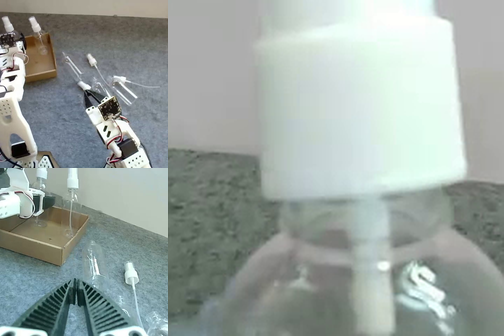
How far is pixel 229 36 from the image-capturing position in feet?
0.942

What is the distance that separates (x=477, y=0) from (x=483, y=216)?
72 millimetres

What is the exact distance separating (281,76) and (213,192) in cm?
20.2

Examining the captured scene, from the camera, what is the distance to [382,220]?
0.289 ft

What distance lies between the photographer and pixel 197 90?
30.5 cm

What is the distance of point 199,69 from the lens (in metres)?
0.300

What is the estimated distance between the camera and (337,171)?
0.277 ft

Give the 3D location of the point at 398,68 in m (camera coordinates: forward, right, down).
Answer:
(0.084, 0.007, -0.011)

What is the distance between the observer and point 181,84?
306mm

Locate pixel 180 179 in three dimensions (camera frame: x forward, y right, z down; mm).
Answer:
(292, -63, 4)

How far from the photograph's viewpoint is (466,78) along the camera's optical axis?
0.870ft

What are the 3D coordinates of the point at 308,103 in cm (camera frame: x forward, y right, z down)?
(8.5, -0.3, -0.7)

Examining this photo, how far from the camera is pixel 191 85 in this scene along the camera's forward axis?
30.5 centimetres

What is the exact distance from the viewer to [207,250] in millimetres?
251
